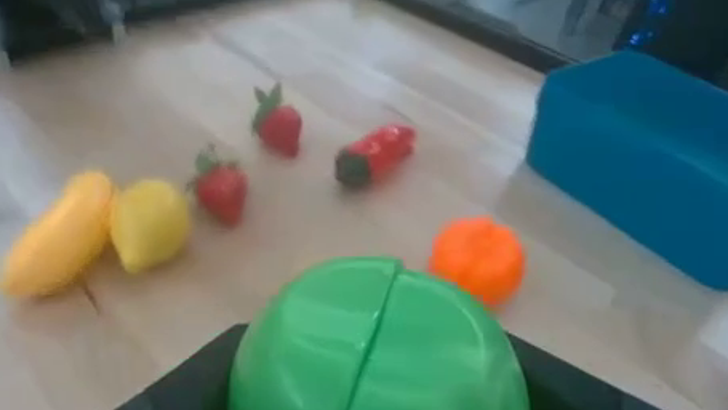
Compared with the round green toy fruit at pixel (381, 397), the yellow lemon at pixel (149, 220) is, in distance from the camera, farther.
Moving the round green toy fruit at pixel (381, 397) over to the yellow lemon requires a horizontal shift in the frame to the left.
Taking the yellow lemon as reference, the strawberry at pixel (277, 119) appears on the right side in the photo.
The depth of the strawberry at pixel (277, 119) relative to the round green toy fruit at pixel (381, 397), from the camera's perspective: farther.
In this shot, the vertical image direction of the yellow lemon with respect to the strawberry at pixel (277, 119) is down.
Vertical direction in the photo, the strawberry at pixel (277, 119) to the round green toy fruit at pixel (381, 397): down.
